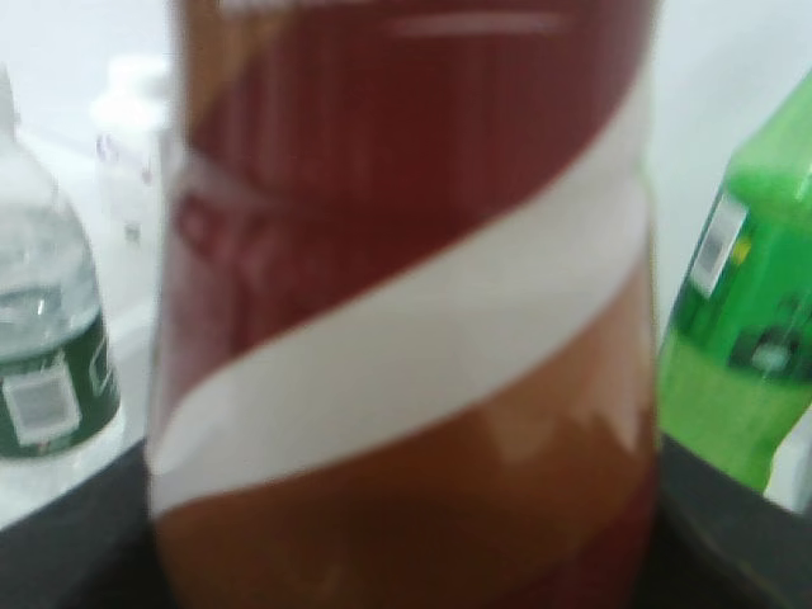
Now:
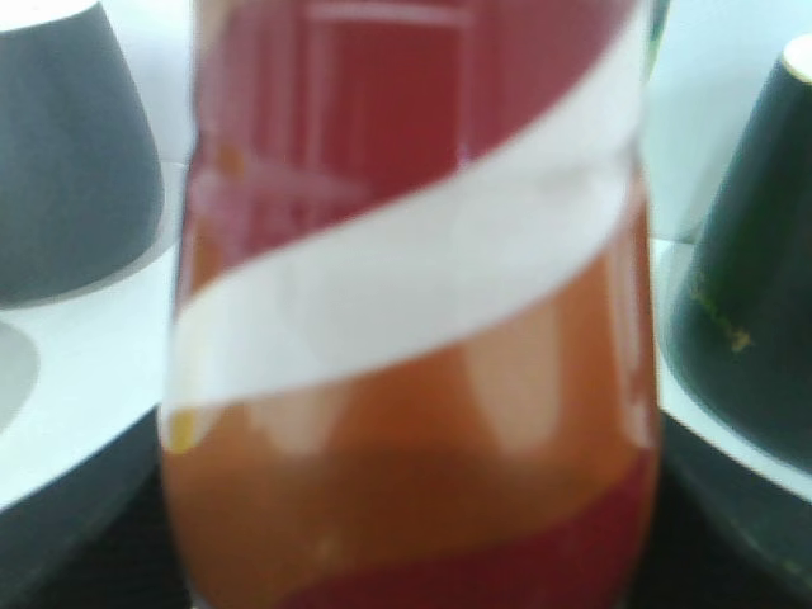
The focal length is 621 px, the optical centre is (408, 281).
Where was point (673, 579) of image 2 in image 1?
on the gripper
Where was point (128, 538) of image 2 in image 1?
on the gripper
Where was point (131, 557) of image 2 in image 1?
on the gripper
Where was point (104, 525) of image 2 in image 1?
on the gripper
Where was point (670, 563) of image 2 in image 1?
on the gripper
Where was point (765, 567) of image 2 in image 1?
on the gripper
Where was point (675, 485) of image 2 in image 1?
on the gripper
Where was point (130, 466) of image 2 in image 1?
on the gripper
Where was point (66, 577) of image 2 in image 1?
on the gripper
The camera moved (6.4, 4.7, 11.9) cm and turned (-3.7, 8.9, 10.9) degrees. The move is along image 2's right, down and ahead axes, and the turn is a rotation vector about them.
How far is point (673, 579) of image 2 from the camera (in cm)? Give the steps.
Same point in image 1: it moves with the camera, so can't triangulate
Depth by eye ≈ 8.0 cm
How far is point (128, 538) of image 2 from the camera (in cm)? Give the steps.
Same point in image 1: it moves with the camera, so can't triangulate
Depth by eye ≈ 7.8 cm
